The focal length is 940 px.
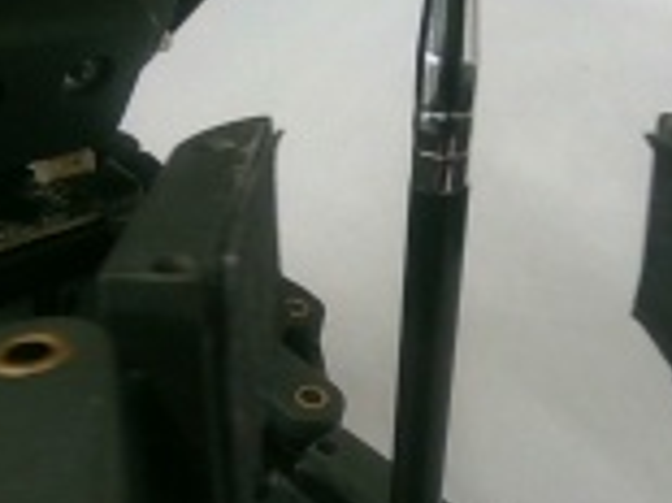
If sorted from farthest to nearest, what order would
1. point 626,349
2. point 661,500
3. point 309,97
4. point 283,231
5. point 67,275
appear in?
point 309,97, point 283,231, point 626,349, point 661,500, point 67,275

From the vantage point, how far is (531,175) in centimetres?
26.8

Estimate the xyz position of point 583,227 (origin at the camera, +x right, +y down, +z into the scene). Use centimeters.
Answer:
(6.6, -0.6, 24.6)

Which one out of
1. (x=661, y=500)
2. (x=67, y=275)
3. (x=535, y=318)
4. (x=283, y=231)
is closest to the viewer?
(x=67, y=275)

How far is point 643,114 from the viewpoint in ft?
0.830

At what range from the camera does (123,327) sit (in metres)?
0.079

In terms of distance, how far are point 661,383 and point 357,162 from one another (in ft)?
0.475

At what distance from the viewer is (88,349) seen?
0.259 feet

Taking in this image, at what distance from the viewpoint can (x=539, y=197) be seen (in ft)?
0.861

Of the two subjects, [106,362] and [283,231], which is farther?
[283,231]

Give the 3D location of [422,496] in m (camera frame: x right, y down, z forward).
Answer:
(0.011, 0.030, 0.117)

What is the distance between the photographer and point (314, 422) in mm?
139

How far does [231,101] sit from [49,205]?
23.5cm

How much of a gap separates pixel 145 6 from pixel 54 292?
0.167 ft

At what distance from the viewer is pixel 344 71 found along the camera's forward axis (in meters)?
0.355

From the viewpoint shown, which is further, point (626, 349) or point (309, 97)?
point (309, 97)

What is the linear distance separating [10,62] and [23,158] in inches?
0.86

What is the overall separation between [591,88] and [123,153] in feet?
0.489

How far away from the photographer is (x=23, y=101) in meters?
0.152

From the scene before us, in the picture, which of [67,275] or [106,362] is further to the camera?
[67,275]

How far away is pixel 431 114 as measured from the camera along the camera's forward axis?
0.100 m

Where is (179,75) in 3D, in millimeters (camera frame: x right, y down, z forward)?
(-70, -80, 432)
